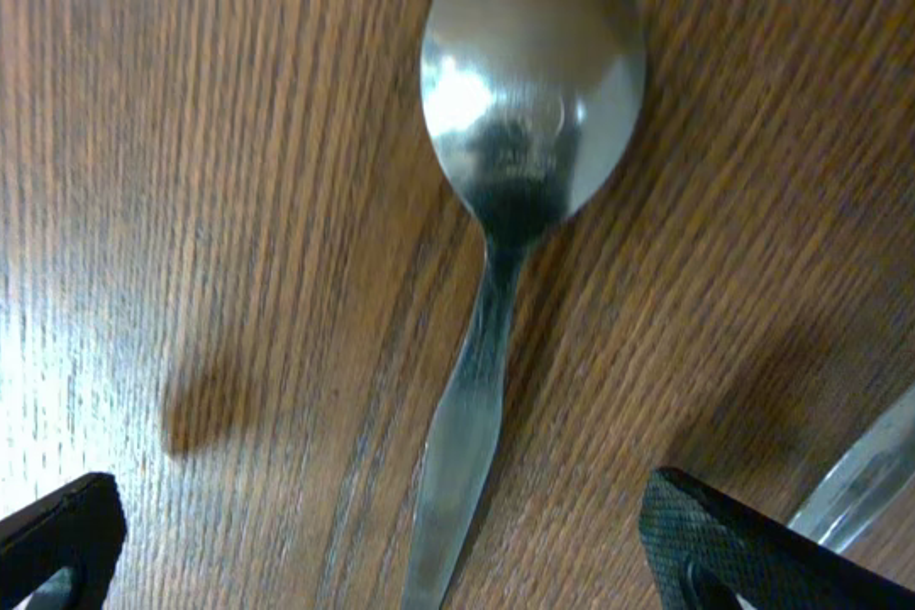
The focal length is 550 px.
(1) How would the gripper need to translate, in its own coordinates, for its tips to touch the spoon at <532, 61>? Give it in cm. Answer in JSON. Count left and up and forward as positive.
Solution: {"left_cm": -1.9, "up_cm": 7.0, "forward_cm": 0.4}
